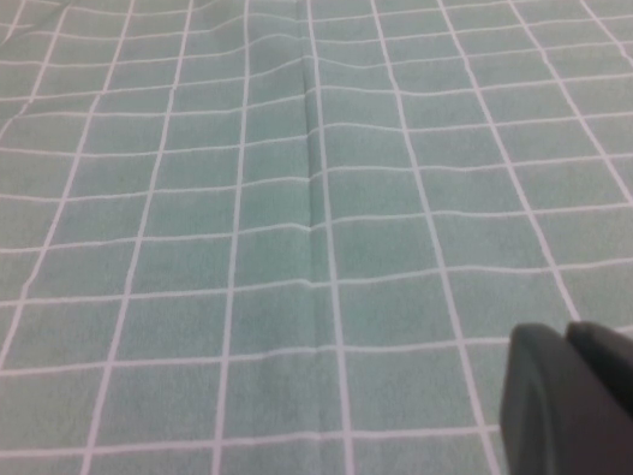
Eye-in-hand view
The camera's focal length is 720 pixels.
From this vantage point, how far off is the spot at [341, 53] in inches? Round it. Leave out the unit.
18
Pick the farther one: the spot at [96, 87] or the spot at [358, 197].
spot at [96, 87]
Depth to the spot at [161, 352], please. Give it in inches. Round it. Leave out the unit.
12
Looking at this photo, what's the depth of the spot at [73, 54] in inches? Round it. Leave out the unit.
20
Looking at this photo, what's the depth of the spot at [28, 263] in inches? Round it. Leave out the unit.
13
